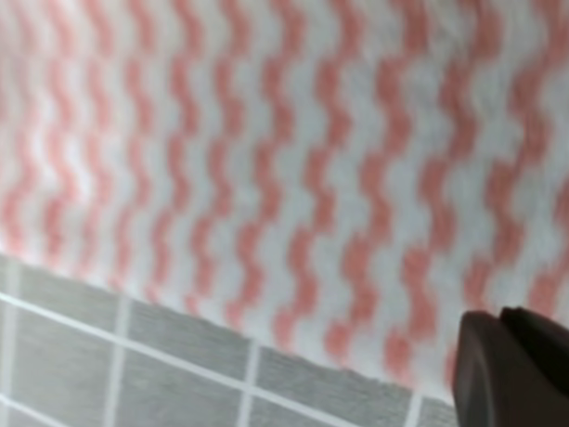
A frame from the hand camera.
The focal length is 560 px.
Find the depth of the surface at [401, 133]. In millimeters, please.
147
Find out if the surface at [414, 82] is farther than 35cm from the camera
Nope
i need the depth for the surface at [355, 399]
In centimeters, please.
15.7
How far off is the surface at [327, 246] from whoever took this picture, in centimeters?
15.6
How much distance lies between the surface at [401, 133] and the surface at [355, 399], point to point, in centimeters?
7.4
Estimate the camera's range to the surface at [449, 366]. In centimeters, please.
14.7
